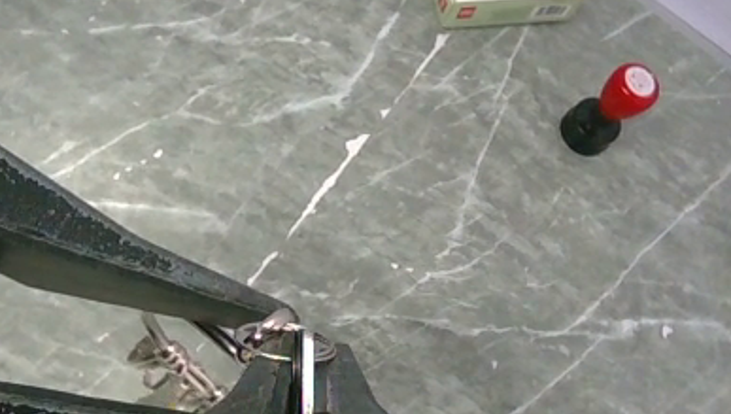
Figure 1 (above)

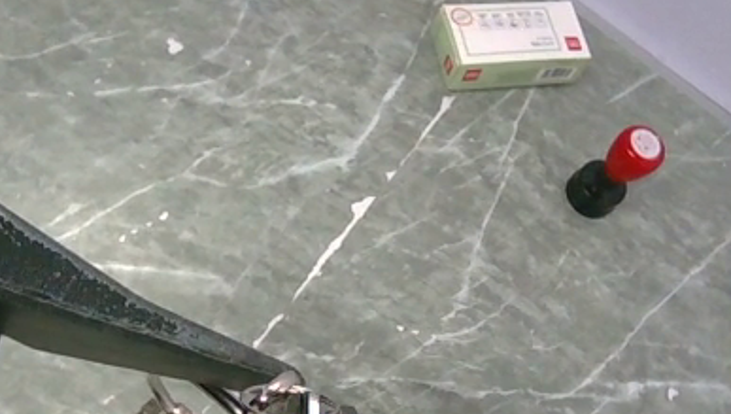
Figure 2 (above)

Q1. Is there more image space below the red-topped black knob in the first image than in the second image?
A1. Yes.

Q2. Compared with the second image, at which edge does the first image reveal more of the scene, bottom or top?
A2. Bottom.

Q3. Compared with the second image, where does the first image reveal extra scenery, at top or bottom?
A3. Bottom.

